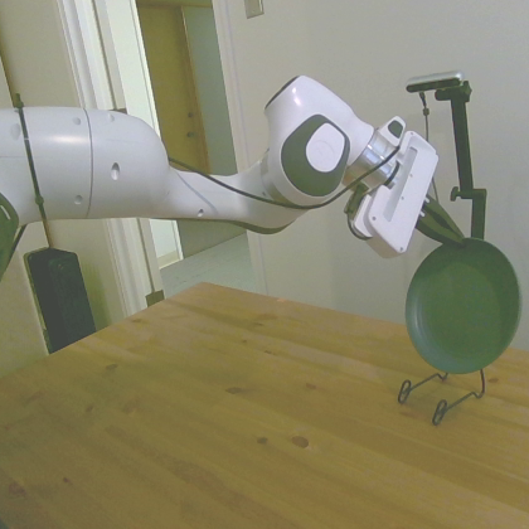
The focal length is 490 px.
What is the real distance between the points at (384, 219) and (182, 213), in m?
0.26
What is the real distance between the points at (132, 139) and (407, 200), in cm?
38.2
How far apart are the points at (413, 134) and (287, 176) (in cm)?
24.9
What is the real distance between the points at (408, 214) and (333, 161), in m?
0.15
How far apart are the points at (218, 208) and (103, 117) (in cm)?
20.7
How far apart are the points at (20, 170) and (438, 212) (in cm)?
53.8
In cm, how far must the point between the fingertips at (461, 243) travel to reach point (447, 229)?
4.1
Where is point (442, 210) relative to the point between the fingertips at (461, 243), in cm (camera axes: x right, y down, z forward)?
-3.3, -4.8, -1.5
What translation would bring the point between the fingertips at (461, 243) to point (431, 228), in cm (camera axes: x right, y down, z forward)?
-5.2, -2.2, -2.4
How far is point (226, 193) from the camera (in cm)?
64.5
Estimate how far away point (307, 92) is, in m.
0.62
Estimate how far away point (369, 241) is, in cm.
65.1
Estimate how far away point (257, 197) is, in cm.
62.7
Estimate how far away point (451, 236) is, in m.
0.70
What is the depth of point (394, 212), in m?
0.66
